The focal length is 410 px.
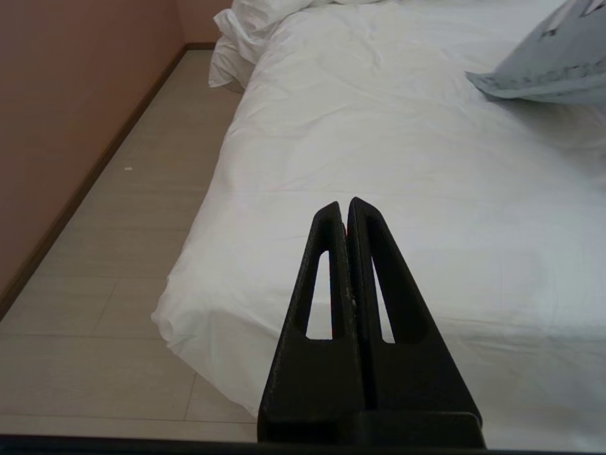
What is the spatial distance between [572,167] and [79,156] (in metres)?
1.48

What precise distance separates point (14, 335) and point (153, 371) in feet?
1.36

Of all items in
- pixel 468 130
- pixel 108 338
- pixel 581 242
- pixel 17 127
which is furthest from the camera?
pixel 17 127

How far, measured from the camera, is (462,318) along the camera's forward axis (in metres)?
0.41

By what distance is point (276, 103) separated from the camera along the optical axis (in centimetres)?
70.9

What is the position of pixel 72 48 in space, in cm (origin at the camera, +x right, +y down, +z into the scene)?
(-79.6, -61.9, 141.6)

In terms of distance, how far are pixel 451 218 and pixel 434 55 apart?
52.4 centimetres

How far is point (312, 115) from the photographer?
666 mm

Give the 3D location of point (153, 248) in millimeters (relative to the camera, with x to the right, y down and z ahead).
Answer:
(-464, 66, 1265)

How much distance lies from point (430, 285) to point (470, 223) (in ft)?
0.33

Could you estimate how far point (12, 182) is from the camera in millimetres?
1153

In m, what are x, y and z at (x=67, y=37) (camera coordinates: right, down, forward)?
(-0.796, -0.643, 1.386)

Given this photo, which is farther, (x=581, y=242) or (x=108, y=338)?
(x=108, y=338)

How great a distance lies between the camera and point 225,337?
1.537 ft

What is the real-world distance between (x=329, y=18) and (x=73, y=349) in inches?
41.81

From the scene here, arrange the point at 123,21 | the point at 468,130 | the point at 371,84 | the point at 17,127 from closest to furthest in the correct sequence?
the point at 468,130, the point at 371,84, the point at 17,127, the point at 123,21

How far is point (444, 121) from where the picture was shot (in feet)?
2.13

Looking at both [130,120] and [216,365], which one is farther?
[130,120]

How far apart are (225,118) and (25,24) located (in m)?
0.77

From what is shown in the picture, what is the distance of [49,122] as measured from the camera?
4.271ft

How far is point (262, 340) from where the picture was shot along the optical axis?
0.46 metres

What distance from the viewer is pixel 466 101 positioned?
0.70 m

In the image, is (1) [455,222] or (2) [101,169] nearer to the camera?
(1) [455,222]
